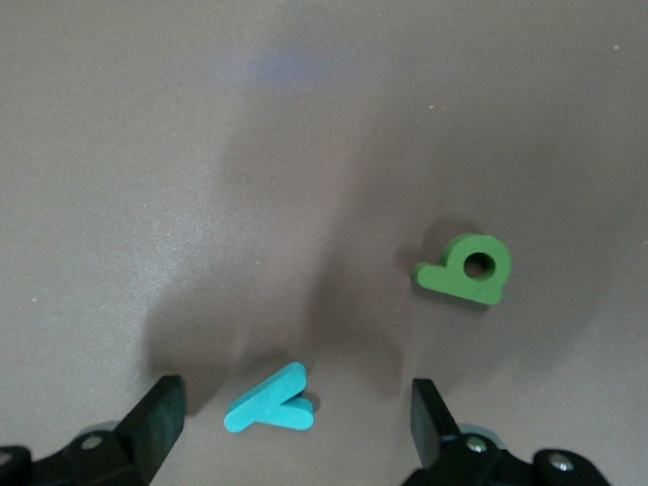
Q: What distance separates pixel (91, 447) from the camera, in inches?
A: Somewhere near 4.1 inches.
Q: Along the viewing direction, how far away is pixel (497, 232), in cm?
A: Estimated at 14.8 centimetres.
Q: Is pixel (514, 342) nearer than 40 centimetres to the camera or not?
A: yes
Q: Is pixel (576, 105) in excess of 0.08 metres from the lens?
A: yes
